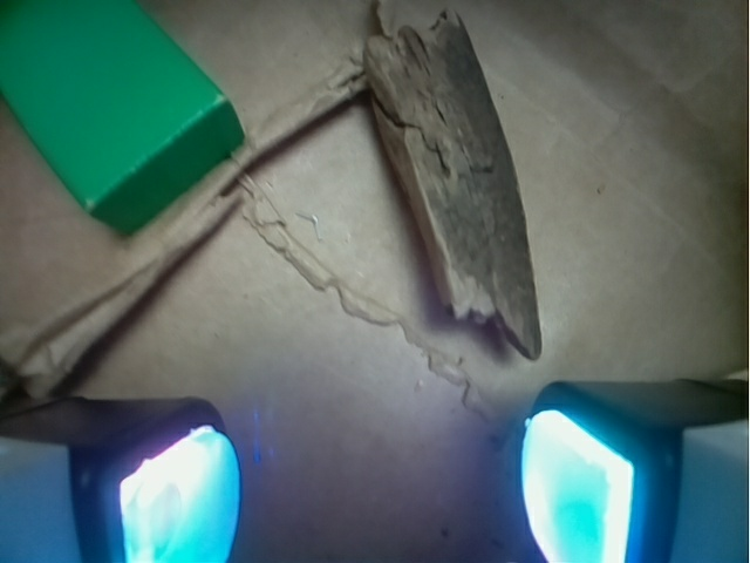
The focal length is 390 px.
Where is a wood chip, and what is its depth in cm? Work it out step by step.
Position in the image: (464, 177)
Endpoints: (412, 206), (514, 172)
Size in pixels = √((514 - 412)² + (206 - 172)²) = 108 px
True size ≈ 2.1 cm
Depth = focal length × true size / size in pixels = 390 × 2.1 / 108 = 7.6 cm
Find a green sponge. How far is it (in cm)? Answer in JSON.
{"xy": [113, 106], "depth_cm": 6.1}
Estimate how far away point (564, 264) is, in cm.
8.5
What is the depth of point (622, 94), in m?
0.085
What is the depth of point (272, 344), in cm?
7.8
